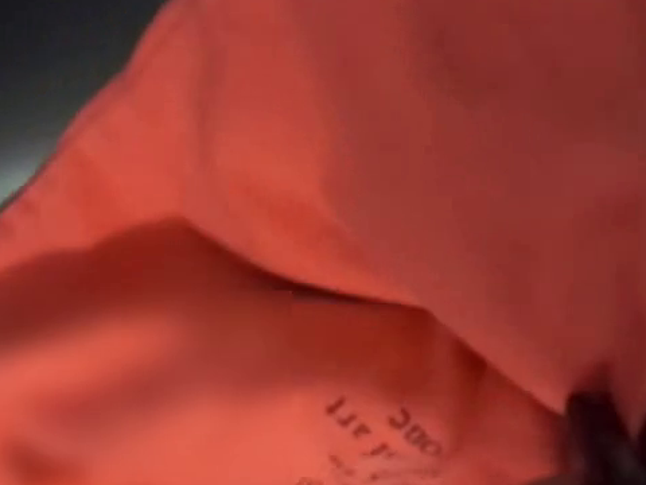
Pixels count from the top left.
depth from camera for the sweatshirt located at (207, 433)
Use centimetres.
24.1
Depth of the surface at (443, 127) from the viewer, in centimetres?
18.1
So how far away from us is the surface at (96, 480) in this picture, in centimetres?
25.7
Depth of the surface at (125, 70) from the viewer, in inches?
8.6
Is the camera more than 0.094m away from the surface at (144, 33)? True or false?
True.
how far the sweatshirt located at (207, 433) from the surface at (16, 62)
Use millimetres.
94
